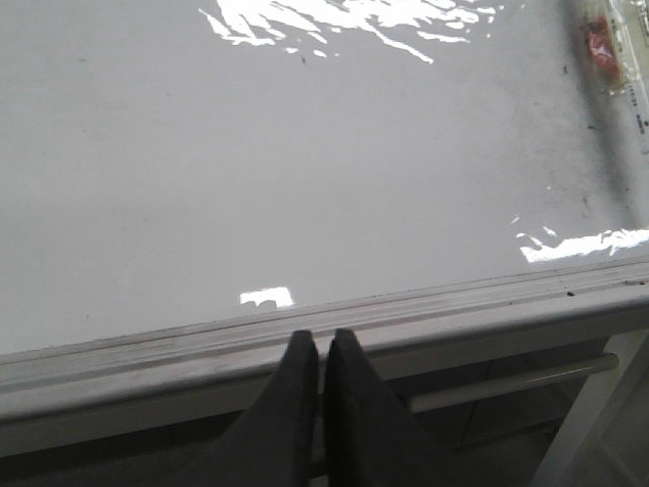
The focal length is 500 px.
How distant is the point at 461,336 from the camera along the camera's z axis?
0.192 metres

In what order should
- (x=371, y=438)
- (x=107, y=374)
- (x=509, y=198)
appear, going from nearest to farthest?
(x=371, y=438) < (x=107, y=374) < (x=509, y=198)

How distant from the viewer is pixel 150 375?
162 mm

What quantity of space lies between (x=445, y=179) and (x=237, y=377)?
0.109 m

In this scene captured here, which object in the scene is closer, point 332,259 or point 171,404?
point 171,404

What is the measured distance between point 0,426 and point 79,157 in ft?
0.279

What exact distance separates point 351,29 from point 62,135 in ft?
0.368

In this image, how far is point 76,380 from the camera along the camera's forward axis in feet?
0.522

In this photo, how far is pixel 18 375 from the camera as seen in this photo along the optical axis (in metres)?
0.156

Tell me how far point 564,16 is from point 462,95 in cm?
6.4

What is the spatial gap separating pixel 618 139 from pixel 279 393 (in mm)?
207

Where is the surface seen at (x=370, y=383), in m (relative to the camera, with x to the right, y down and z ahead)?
(0.008, 0.024, 0.090)

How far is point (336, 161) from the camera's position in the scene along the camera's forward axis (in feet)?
0.626

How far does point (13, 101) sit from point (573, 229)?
0.217 metres

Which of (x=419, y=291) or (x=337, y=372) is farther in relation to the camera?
(x=419, y=291)

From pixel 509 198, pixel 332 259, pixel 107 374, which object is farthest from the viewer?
pixel 509 198

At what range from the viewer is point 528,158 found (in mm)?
211

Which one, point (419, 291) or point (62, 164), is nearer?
point (62, 164)

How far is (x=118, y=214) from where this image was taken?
17.1cm

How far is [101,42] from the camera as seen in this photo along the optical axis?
173mm

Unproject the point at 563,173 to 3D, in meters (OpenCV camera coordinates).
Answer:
(0.102, -0.030, 0.215)

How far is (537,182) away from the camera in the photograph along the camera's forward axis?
211 mm

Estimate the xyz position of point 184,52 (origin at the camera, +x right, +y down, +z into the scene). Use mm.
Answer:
(-50, -68, 179)
